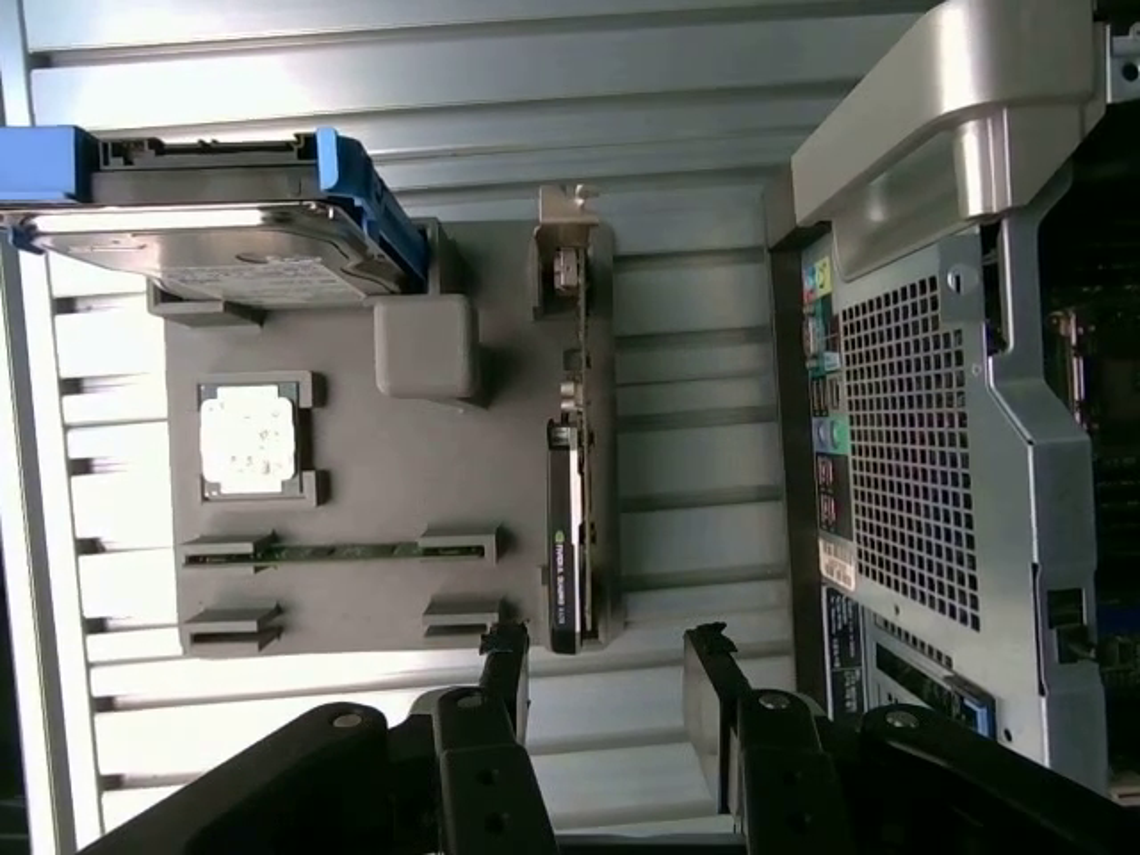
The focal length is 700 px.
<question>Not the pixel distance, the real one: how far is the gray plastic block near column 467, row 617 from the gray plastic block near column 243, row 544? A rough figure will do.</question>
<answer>11 cm</answer>
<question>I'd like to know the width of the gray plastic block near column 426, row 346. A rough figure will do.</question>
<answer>3 cm</answer>
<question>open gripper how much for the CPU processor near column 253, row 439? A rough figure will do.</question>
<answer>5 cm</answer>
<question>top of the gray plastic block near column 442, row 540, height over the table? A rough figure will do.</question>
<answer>3 cm</answer>
